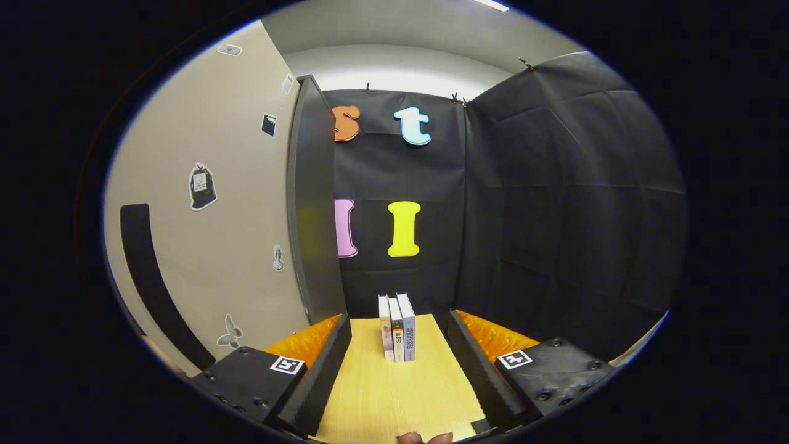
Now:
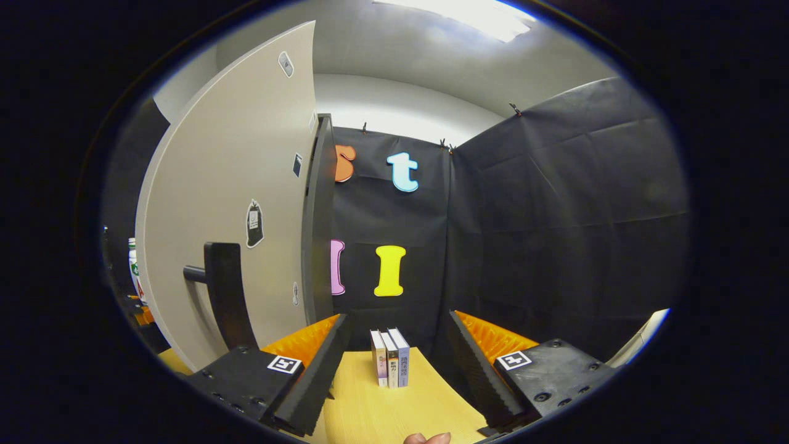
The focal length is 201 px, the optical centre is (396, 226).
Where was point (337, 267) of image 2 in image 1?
[347, 227]
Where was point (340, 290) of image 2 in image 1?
[351, 251]
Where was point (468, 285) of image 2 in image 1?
[488, 246]
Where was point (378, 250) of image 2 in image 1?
[391, 207]
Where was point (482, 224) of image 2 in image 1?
[502, 178]
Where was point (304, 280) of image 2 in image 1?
[290, 242]
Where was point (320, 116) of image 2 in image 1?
[300, 78]
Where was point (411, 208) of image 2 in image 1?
[425, 161]
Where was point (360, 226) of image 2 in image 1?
[370, 182]
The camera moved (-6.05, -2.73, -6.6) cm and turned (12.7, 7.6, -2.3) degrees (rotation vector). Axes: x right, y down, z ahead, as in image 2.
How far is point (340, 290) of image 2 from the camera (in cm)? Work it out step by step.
In image 1: (351, 251)
Lens distortion: too large to triangulate
Depth by eye ≈ 92.1 cm
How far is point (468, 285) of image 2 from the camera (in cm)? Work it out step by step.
In image 1: (488, 246)
Lens distortion: too large to triangulate
Depth by eye ≈ 91.9 cm
